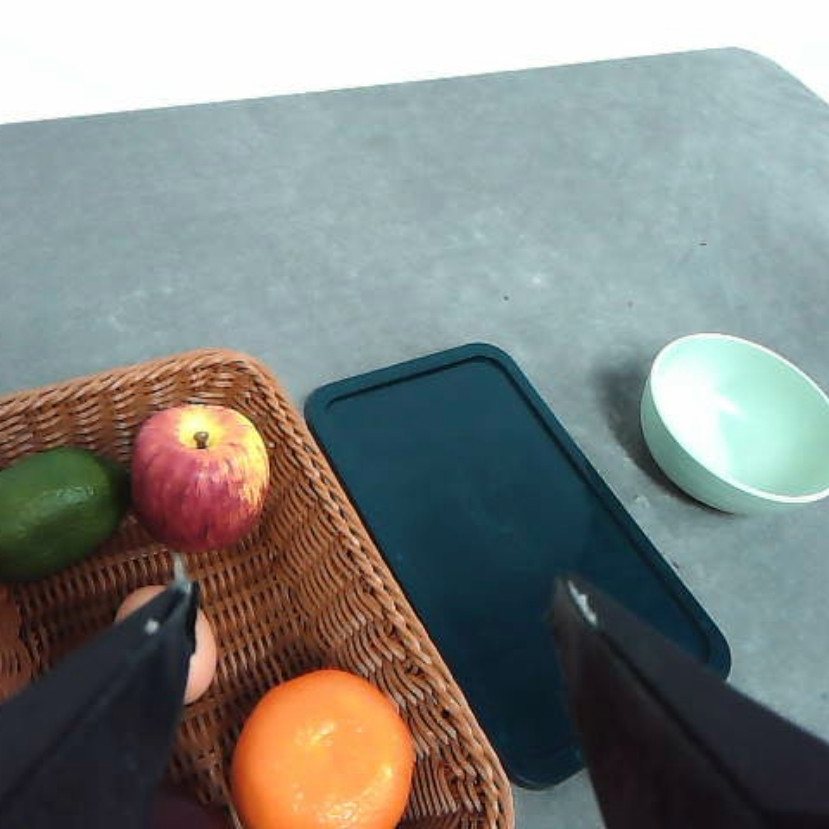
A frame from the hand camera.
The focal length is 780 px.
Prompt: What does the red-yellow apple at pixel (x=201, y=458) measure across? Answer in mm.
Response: It measures about 67 mm.

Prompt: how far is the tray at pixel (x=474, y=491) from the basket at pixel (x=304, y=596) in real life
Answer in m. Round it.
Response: 0.14 m or so.

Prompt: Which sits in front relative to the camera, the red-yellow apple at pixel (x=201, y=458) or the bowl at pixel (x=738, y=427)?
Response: The red-yellow apple is in front.

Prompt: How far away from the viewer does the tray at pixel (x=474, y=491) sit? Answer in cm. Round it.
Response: Estimated at 50 cm.

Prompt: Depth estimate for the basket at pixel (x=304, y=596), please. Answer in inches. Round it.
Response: Close to 16 in.

